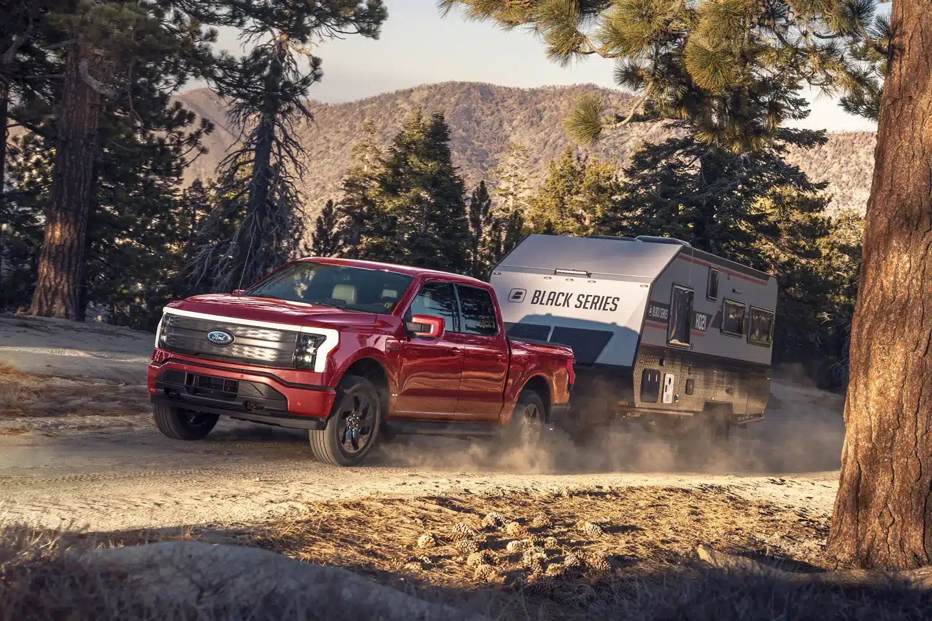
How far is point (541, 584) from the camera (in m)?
5.973
